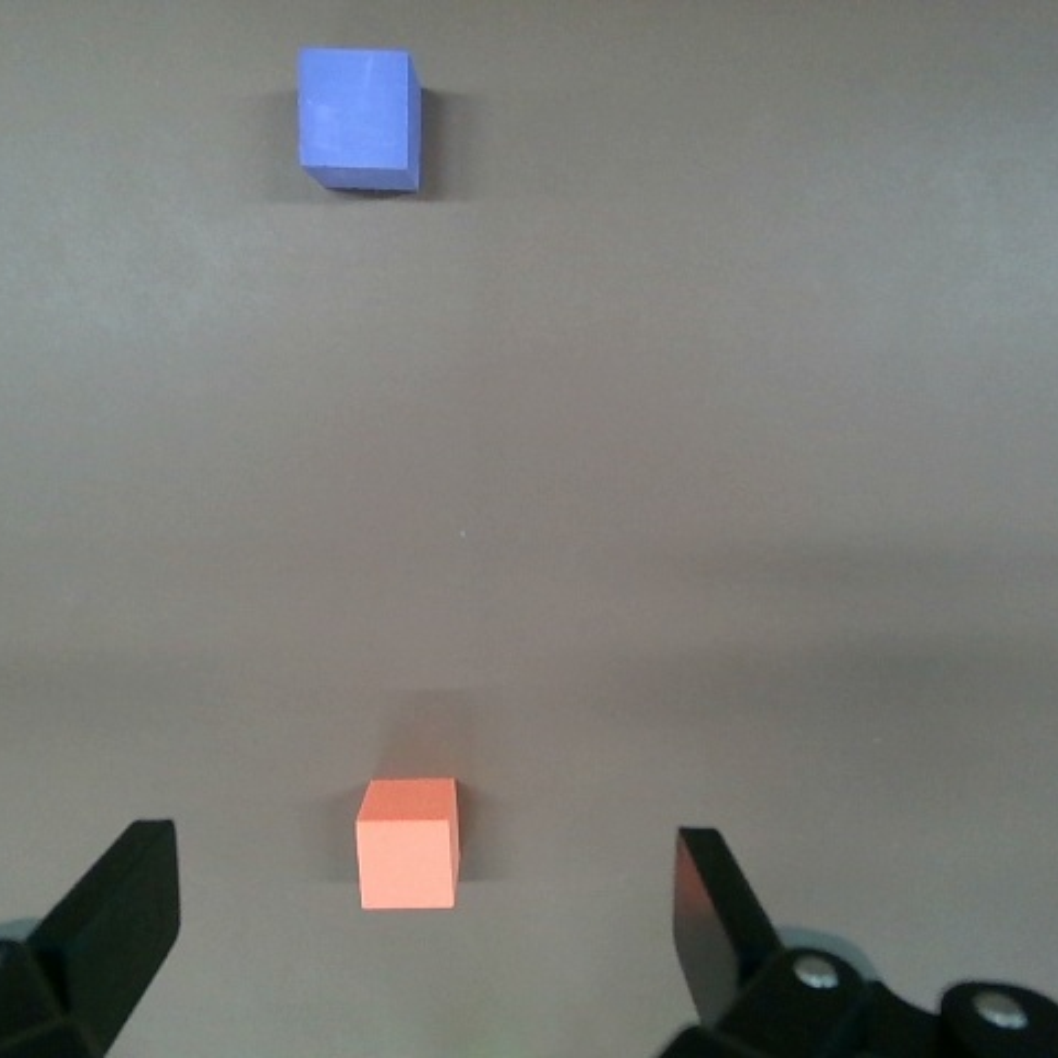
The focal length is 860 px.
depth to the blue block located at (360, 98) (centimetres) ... 45.8
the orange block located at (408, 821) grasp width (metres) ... 0.064
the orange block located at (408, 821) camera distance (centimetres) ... 55.2
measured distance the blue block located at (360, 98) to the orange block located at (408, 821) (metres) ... 0.433
